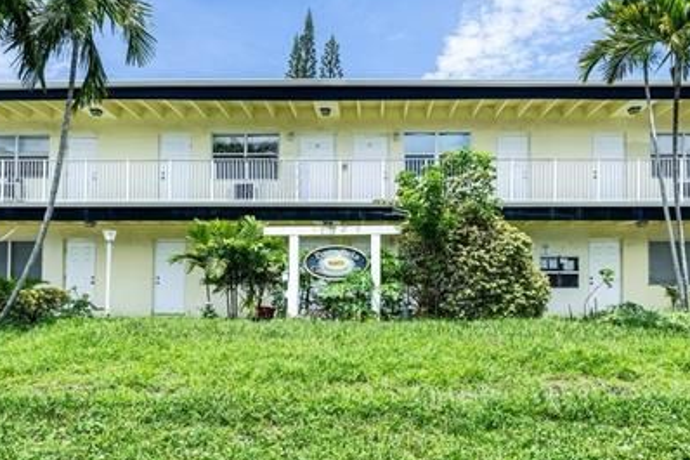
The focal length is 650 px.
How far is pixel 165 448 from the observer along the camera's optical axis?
17.6 ft

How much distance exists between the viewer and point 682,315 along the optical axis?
10348mm

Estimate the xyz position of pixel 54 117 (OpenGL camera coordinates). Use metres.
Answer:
(-7.46, 2.93, -16.92)

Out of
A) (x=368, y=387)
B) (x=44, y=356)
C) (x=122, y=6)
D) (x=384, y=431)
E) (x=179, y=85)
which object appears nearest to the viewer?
(x=384, y=431)

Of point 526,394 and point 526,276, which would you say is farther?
point 526,276

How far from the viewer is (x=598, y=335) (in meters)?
9.28

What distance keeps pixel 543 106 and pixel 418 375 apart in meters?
10.8

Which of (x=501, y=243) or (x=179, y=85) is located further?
(x=179, y=85)

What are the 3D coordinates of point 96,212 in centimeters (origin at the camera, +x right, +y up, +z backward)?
(-585, 43, -1560)

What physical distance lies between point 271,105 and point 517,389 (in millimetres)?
11041

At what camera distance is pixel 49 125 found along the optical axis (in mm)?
17255

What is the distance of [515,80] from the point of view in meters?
14.9

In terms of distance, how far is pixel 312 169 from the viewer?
612 inches

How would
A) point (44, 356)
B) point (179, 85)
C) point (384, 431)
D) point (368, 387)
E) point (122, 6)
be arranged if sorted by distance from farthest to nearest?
1. point (179, 85)
2. point (122, 6)
3. point (44, 356)
4. point (368, 387)
5. point (384, 431)

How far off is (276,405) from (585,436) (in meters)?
2.71

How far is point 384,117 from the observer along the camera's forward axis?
55.1ft

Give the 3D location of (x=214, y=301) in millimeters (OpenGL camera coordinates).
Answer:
(-3101, -1671, -15774)

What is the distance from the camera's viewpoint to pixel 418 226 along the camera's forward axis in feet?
40.7

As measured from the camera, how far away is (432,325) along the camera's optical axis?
10669mm

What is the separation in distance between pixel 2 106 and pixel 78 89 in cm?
388

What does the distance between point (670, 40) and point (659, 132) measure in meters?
6.01

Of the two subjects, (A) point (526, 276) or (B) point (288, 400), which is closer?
(B) point (288, 400)

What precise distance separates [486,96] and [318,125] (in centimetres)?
441
